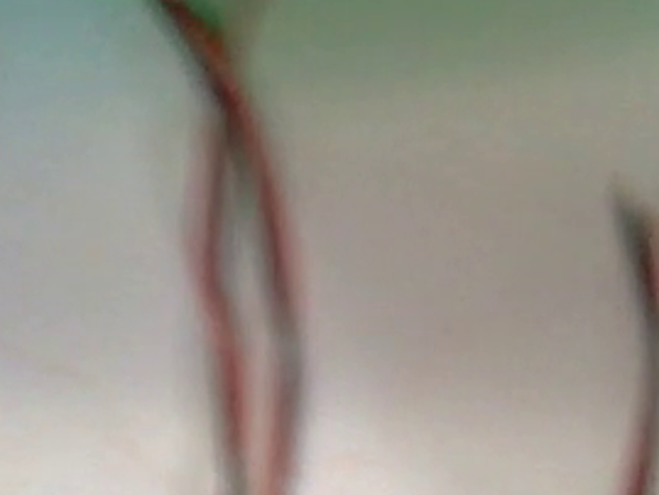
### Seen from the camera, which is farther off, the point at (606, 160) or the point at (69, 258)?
point at (69, 258)

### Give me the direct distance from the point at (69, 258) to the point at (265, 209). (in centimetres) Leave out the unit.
6.4

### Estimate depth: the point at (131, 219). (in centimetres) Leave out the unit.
28.4

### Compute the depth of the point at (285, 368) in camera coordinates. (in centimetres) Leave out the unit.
27.4

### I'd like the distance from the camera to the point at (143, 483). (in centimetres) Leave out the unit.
28.6

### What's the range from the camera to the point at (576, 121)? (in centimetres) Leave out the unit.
25.2

